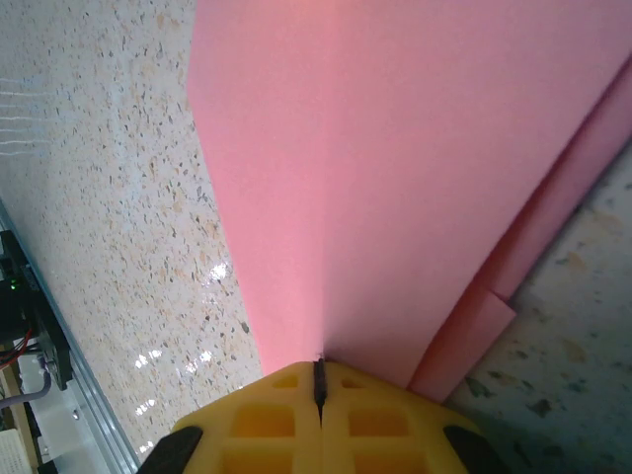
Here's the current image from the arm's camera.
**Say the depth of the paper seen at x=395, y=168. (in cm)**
6.7 cm

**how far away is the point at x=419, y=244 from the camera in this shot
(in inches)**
2.6 in

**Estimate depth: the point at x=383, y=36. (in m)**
0.064 m

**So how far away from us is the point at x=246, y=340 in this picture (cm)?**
11.9 cm

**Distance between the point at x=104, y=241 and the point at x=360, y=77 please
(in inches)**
7.1 in

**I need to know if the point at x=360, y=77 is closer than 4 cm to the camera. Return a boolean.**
False

